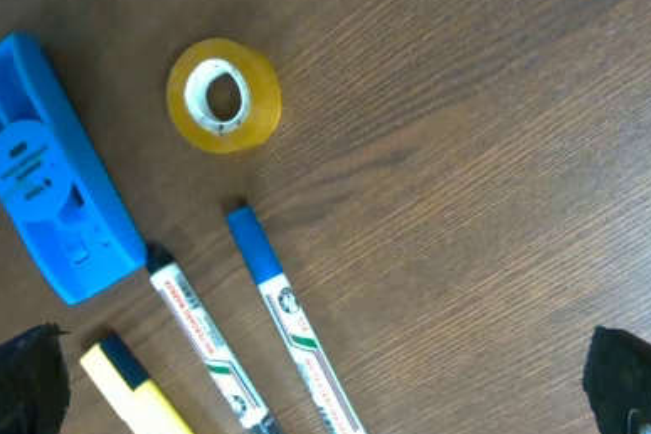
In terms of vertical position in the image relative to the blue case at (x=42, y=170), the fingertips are further down.
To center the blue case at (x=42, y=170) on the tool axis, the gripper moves 15 centimetres to the left and 6 centimetres down.
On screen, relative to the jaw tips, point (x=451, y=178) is higher.
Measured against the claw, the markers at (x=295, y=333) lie left.
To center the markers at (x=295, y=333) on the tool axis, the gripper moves 2 centimetres to the left and 12 centimetres down.
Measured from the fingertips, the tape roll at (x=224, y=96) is 21 centimetres away.
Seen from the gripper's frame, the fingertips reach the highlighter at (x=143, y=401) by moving 10 centimetres to the left, 17 centimetres down and 14 centimetres forward.
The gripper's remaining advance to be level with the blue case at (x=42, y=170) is 18 centimetres.
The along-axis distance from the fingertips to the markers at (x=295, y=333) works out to 14 centimetres.
